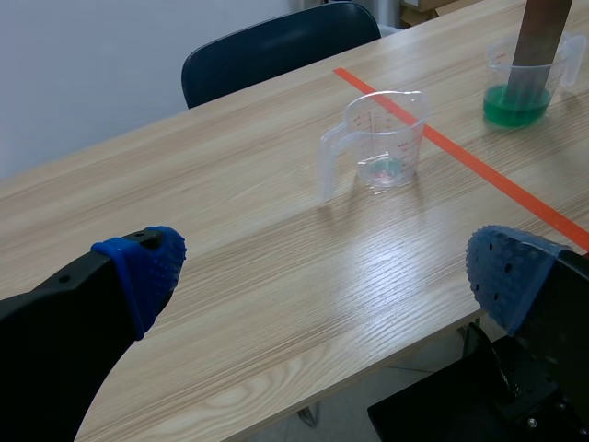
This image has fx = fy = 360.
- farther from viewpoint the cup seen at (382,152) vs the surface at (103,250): the cup seen at (382,152)
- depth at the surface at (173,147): 604 millimetres
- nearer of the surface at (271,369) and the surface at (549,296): the surface at (549,296)
